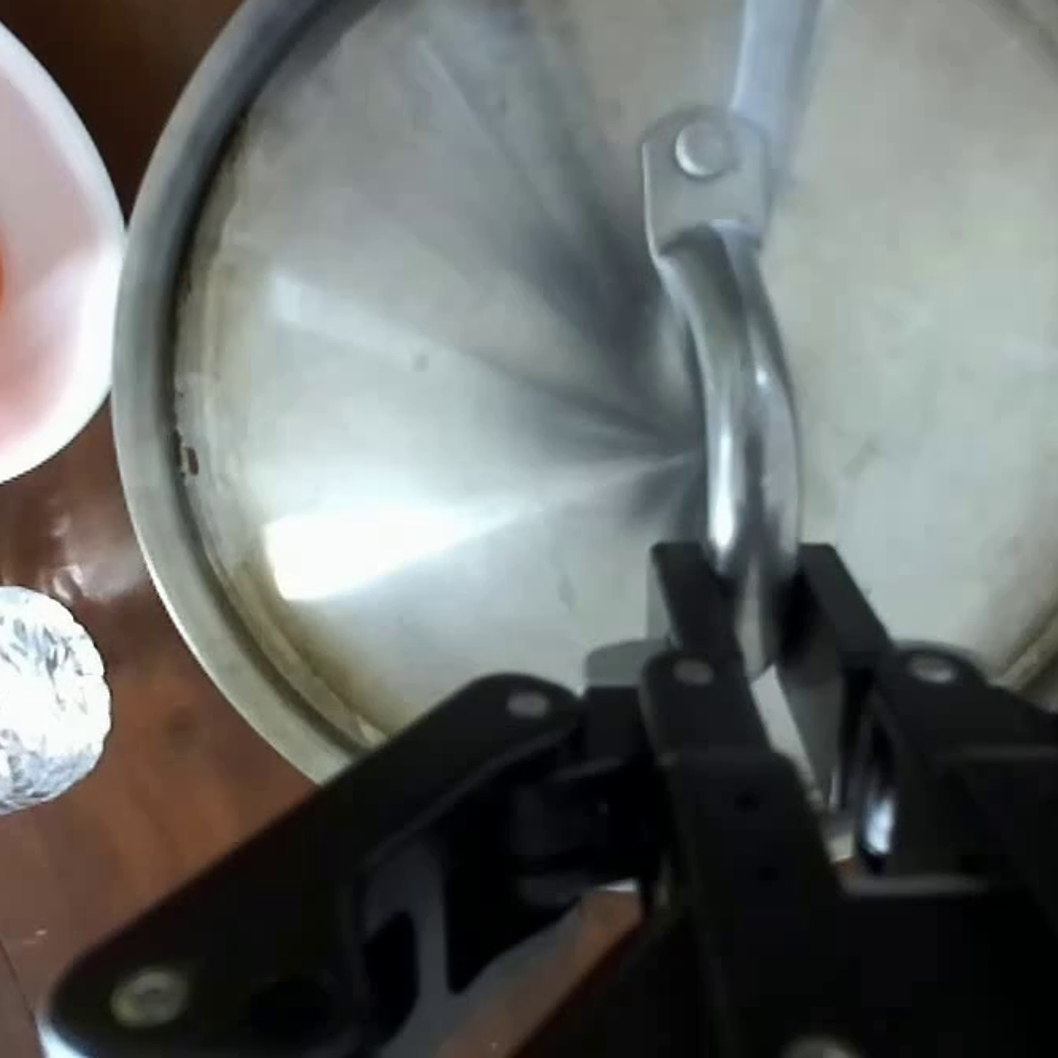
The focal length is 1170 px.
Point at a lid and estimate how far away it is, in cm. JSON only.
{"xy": [950, 173], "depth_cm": 17.6}
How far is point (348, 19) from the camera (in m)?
0.168
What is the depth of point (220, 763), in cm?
39.5
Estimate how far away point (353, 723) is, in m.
0.196
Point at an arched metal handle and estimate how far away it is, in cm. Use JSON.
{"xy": [702, 146], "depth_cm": 16.8}
